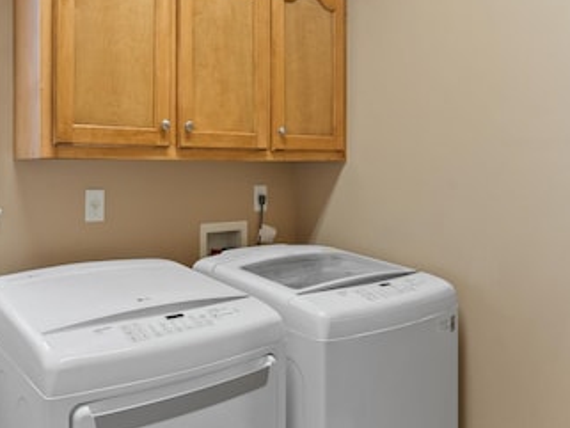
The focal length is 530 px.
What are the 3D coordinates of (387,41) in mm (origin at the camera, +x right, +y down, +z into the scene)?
(392, -681, 2122)

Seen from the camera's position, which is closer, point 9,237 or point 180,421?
point 180,421

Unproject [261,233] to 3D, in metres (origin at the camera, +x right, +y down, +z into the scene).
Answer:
(-0.11, 0.08, 2.34)

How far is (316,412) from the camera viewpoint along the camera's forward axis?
5.00 ft

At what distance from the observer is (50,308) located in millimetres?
1265

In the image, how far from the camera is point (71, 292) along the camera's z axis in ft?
4.59

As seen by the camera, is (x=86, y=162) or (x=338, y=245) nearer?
(x=86, y=162)

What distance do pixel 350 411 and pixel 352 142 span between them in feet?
3.60

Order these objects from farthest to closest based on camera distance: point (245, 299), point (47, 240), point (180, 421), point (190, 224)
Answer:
point (190, 224) → point (47, 240) → point (245, 299) → point (180, 421)

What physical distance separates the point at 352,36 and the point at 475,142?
69cm

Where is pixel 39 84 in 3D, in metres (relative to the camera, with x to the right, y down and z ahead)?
(-0.71, -0.37, 1.40)

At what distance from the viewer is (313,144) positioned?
214 cm

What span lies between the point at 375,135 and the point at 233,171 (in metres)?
0.60

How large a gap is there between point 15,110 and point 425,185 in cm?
148

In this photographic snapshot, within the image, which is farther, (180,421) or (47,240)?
(47,240)

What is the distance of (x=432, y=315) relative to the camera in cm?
179

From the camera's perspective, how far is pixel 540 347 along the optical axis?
185 cm

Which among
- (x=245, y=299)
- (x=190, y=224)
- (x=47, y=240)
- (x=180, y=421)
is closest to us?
(x=180, y=421)

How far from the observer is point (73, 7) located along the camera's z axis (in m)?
1.42

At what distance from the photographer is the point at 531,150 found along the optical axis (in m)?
1.79

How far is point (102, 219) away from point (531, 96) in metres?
1.48

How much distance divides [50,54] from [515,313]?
1651mm

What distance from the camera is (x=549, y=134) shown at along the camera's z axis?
1.75 meters
